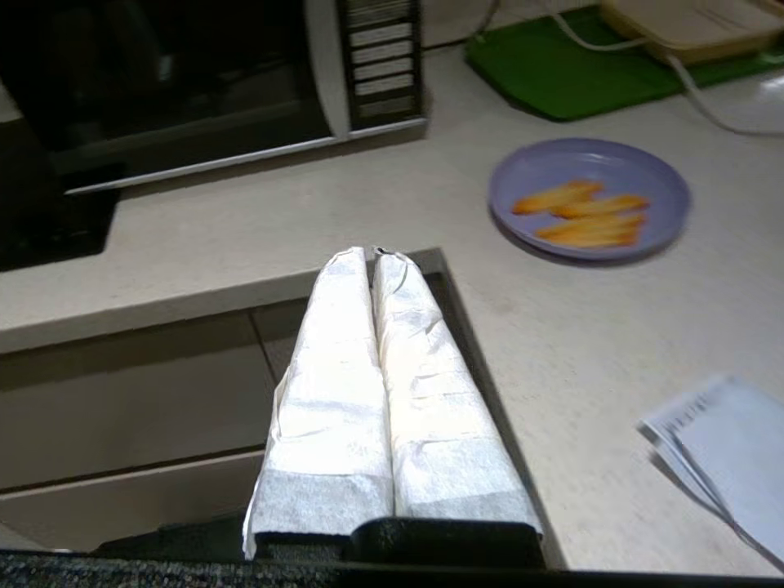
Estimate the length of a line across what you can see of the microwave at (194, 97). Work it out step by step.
Physical span ≈ 48.9 cm
Endpoints: (11, 97), (422, 97)
Span in pixels = 422 − 11 = 411 px
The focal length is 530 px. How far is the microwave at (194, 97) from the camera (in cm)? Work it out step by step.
Distance from the camera = focal length × physical span / span in pixels = 530 × 48.9 / 411 = 63.1 cm
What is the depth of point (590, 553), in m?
0.356
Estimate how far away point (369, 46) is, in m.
0.607
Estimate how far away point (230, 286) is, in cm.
58.9
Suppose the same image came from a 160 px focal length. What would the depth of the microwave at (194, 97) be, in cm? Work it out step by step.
Distance from the camera = focal length × physical span / span in pixels = 160 × 48.9 / 411 = 19.0 cm
